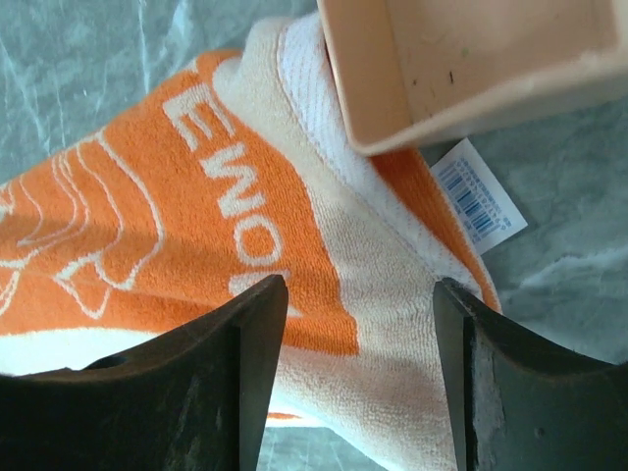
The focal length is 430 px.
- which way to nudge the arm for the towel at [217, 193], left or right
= left
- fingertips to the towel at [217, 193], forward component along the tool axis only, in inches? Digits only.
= 1.8
